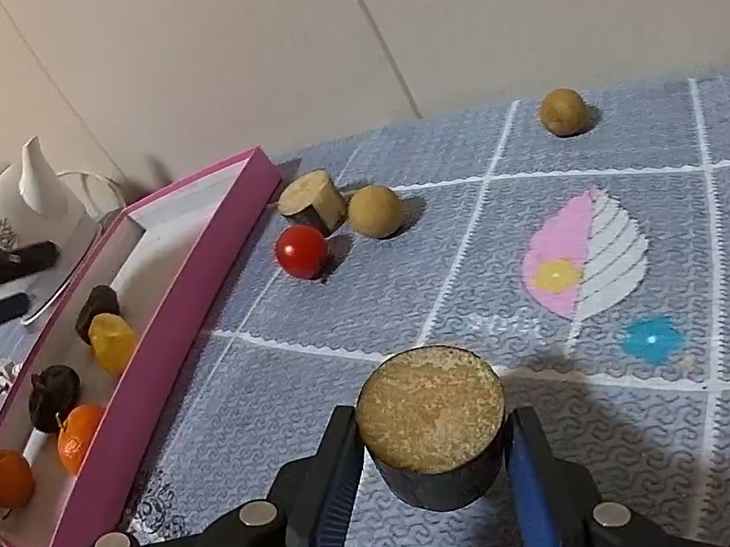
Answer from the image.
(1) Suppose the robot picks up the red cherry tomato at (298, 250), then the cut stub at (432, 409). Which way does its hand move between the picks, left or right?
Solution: Right.
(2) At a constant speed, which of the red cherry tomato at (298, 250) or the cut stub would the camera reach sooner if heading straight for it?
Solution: The cut stub.
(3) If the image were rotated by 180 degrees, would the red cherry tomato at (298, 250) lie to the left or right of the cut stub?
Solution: Right.
